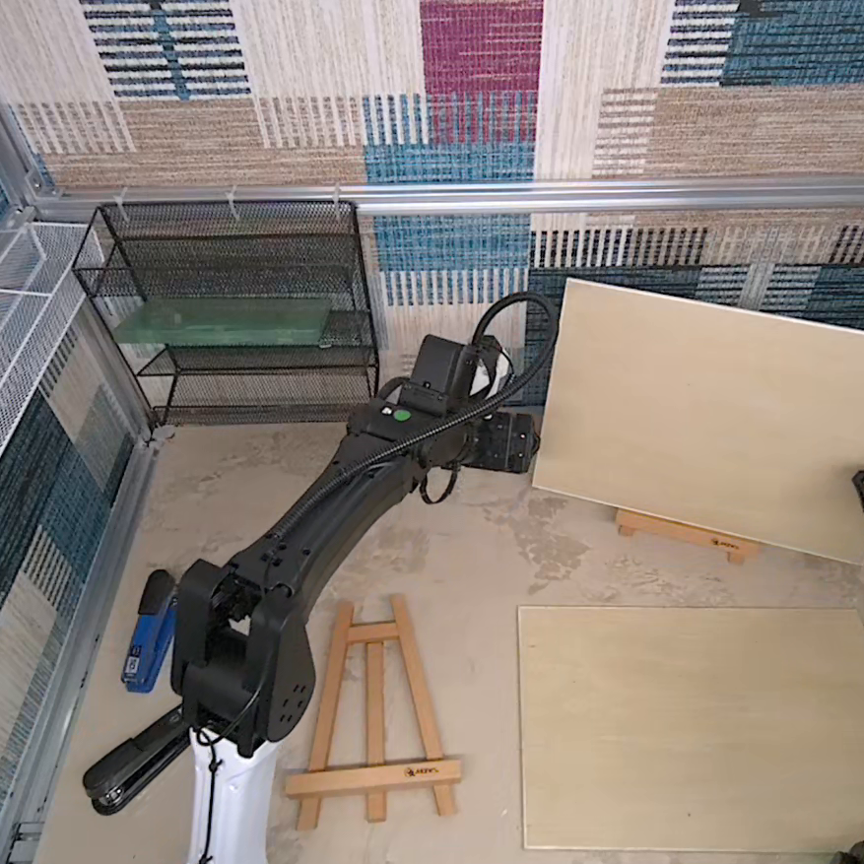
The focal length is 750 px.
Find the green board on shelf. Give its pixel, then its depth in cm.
(160, 319), 100.3 cm
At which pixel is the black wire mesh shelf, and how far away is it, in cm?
(213, 306), 108.4 cm
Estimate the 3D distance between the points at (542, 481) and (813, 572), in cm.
39.8
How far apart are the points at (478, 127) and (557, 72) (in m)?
0.111
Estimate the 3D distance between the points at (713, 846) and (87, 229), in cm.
101.7
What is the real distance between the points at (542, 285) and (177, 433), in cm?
63.6
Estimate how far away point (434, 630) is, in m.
0.990
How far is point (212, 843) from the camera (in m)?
0.608
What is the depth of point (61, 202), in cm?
93.9
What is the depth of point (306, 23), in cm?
80.6
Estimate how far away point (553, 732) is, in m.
0.889
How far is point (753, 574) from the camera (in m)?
1.037
